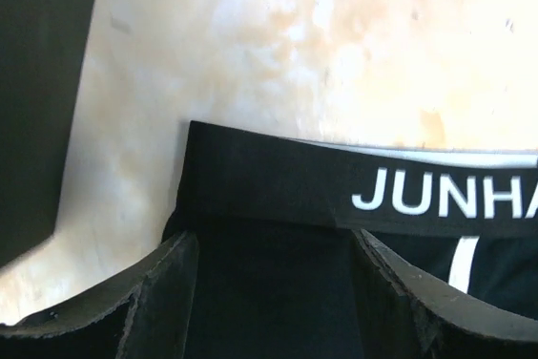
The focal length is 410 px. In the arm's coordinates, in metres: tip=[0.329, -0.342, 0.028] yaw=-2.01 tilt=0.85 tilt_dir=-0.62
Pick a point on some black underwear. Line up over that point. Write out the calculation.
Black underwear: at (275, 192)
Spot straight below the gripper: (267, 237)
Error right in the picture ≈ 0.002 m
Error up in the picture ≈ 0.017 m
Picture right, in the arm's axes = (cos(yaw), sin(yaw)) = (cos(-2.01), sin(-2.01)) = (-0.425, -0.905)
Picture up, in the arm's axes = (-sin(yaw), cos(yaw)) = (0.905, -0.425)
Move = error right · picture right + error up · picture up = 0.002 · (-0.425, -0.905) + 0.017 · (0.905, -0.425) = (0.015, -0.009) m
Target = tip + move = (0.329, -0.342) + (0.015, -0.009) = (0.344, -0.351) m
Length of the move = √(0.015² + (-0.009)²) = 0.017 m
Already lined up (within 0.02 m)? 0.017 < 0.02, so yes
